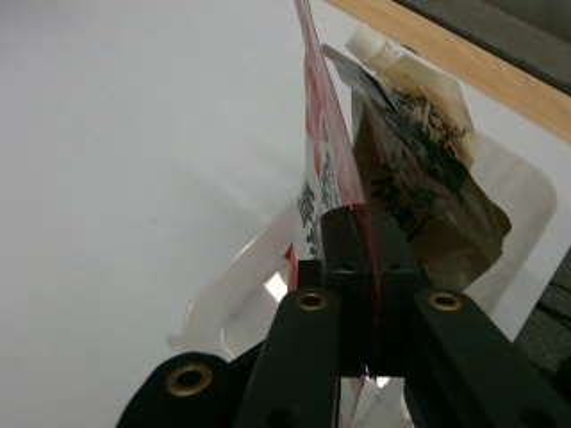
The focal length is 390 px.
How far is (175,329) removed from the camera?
0.990ft

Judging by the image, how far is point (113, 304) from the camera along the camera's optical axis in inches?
12.30

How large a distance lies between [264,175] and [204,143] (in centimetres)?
7.0

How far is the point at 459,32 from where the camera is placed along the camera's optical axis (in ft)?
4.488

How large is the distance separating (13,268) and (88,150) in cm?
12.1

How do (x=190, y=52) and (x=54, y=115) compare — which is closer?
(x=54, y=115)

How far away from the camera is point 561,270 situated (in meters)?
0.961

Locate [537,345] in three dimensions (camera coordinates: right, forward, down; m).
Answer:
(0.613, 0.884, 0.319)

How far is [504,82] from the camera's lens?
0.434m

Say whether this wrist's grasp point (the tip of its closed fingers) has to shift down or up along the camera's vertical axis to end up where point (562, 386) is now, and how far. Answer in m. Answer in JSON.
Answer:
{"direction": "down", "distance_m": 0.019}

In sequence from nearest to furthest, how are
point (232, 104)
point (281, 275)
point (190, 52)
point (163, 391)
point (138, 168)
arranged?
point (163, 391) < point (281, 275) < point (138, 168) < point (232, 104) < point (190, 52)

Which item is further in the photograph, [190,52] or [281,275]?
[190,52]

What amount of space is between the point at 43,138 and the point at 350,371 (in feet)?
1.346

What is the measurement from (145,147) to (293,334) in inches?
14.03

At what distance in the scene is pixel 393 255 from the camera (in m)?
0.085

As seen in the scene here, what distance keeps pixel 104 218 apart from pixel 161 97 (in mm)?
143

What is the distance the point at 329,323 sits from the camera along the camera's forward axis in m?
0.066

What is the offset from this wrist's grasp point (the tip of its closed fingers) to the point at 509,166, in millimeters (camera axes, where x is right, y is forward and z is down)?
(139, 149, -40)

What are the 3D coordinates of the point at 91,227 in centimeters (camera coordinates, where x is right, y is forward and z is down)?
(-16.3, 34.4, 1.1)

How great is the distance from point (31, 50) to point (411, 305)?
526 millimetres

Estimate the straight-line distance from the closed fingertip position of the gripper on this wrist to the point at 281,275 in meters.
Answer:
0.208

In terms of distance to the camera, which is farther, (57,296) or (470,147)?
(57,296)

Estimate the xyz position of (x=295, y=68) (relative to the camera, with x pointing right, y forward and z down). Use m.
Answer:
(0.012, 0.426, -0.160)

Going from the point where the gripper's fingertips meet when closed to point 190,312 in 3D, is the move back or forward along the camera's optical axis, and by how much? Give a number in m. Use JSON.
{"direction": "forward", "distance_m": 0.152}

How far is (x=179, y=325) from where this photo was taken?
0.994 feet

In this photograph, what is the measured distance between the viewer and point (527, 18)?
1.392 metres

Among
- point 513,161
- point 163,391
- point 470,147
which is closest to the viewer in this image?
point 163,391
